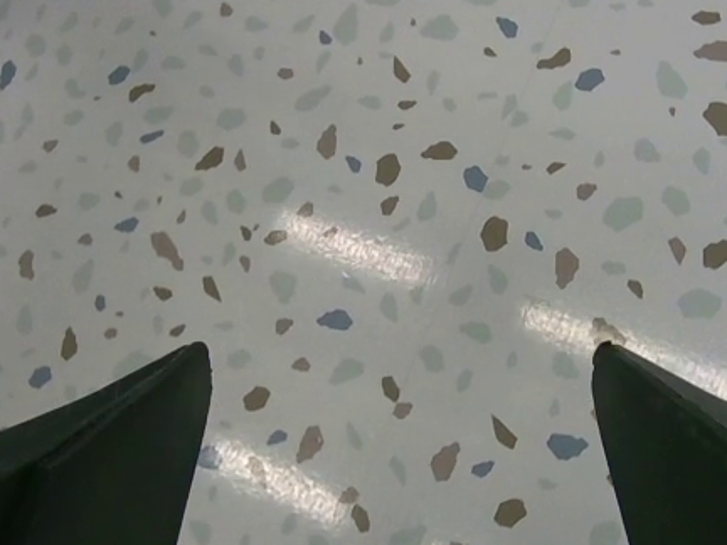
I'm checking: the spot at column 285, row 313 further than 50 cm from the camera?
No.
the spot at column 588, row 338 or the spot at column 302, row 145 nearer to camera
spot at column 588, row 338
Estimate the camera's range to the spot at column 377, row 179. Answer in centimetres. Roughly is fine.
37
If I'm looking through this camera, how far away is the spot at column 63, row 290, in centimetres? Roughly is fine.
41
Looking at this photo, what's the depth of the spot at column 59, row 485, in centimetres? Roughly is fine.
9
